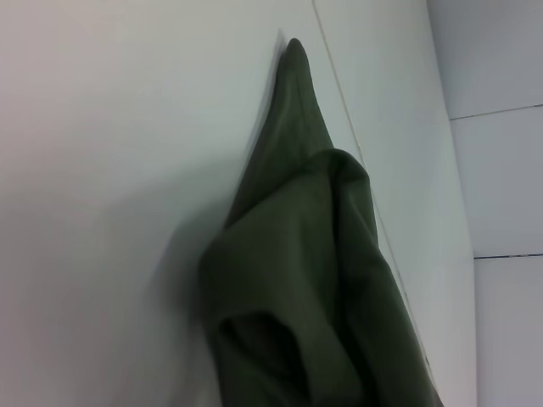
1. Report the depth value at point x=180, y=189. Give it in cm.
It's roughly 17.7 cm from the lens.
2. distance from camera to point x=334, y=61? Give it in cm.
Estimated at 35.5 cm.
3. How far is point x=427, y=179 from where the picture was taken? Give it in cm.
68.4 cm.
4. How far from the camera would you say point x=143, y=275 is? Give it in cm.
Its depth is about 15.6 cm.
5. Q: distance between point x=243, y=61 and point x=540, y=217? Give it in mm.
That's roughly 1043 mm.
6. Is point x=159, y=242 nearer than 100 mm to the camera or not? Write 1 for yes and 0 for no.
0
